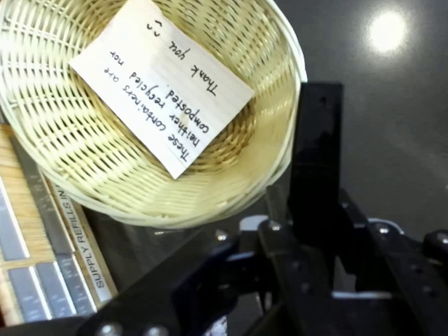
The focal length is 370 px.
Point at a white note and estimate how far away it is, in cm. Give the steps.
Position in the image: (161, 85)
Opposite edges: (122, 121), (196, 42)
Size in pixels = sqrt((196 - 122)^2 + (121 - 42)^2) = 108 px
Real size ≈ 7.5 cm
Depth = focal length * real size / size in pixels = 370 * 7.5 / 108 = 25.7 cm
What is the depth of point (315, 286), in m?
0.088
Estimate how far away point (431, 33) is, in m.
0.226
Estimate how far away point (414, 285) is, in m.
0.089
